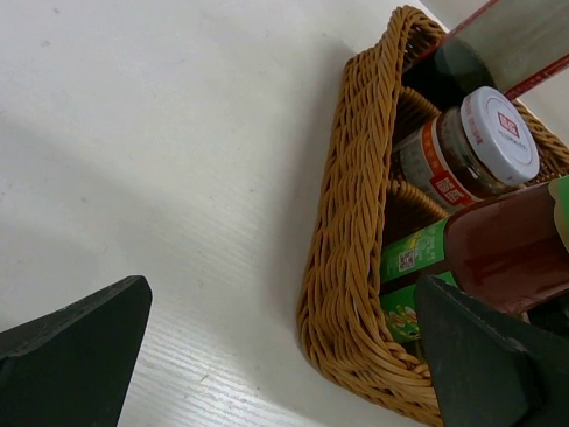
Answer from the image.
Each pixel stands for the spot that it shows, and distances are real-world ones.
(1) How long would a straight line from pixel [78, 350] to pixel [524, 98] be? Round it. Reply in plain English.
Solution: The estimated distance from pixel [524, 98] to pixel [78, 350] is 27 inches.
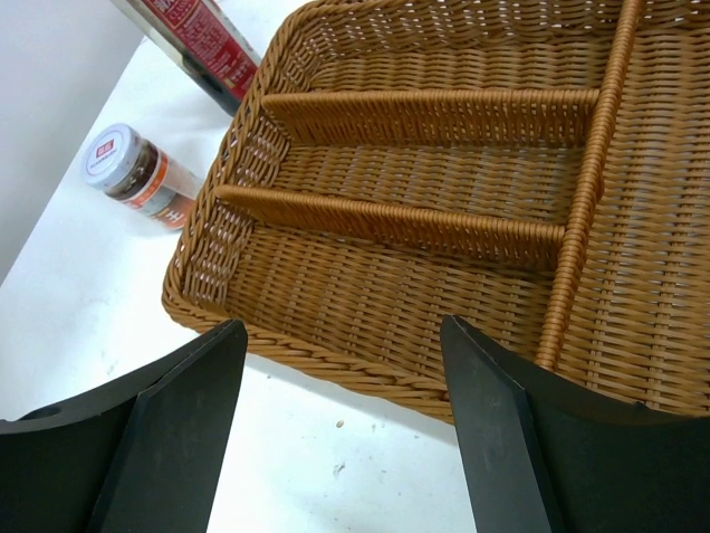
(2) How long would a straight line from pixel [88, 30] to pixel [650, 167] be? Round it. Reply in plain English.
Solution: The estimated distance from pixel [650, 167] to pixel [88, 30] is 30 inches.
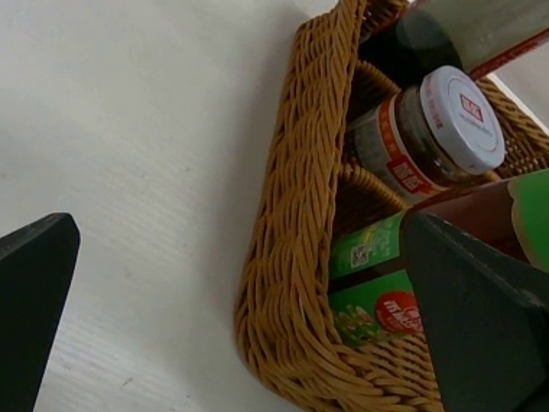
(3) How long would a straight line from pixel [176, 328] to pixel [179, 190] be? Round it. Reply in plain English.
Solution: The estimated distance from pixel [179, 190] to pixel [176, 328] is 3 inches.
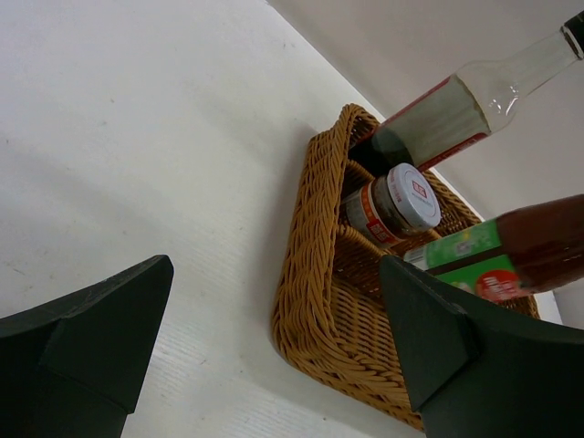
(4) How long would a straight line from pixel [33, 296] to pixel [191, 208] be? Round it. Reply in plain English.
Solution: The estimated distance from pixel [191, 208] to pixel [33, 296] is 5 inches.
